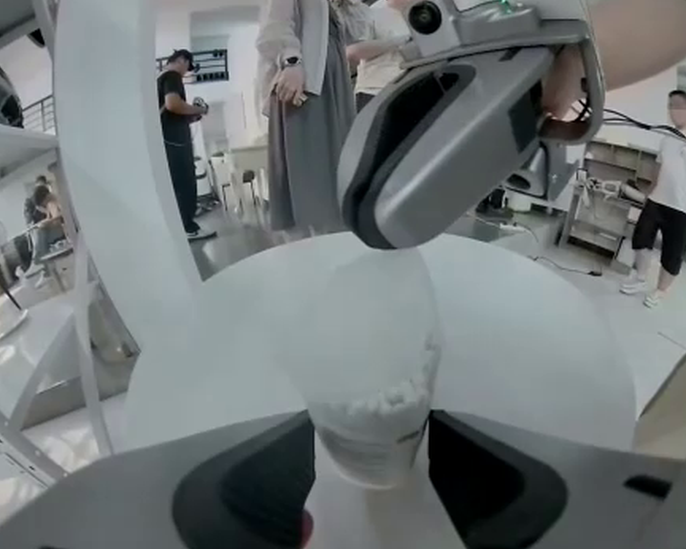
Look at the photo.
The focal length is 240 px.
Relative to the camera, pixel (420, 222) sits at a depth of 72 mm.
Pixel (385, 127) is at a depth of 88 mm.
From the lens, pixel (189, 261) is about 671 mm away.
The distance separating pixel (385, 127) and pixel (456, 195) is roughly 43 mm.
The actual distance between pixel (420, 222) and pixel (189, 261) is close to 772 mm.
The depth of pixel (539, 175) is 104 mm.
